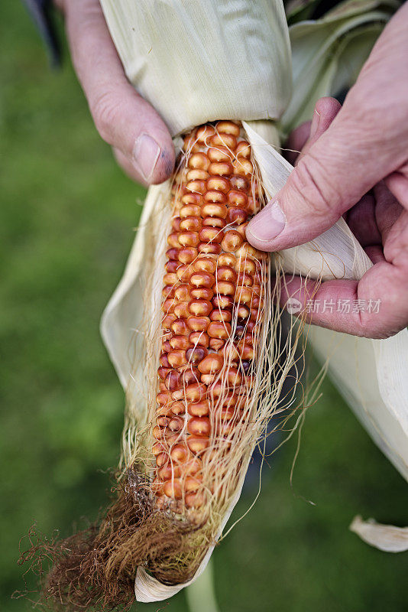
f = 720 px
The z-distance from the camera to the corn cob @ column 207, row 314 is 26 cm.
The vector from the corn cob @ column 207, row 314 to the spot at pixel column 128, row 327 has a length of 8 cm.
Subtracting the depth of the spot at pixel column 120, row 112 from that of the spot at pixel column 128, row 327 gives 5 cm.
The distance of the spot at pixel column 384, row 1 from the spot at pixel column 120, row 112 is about 13 cm.
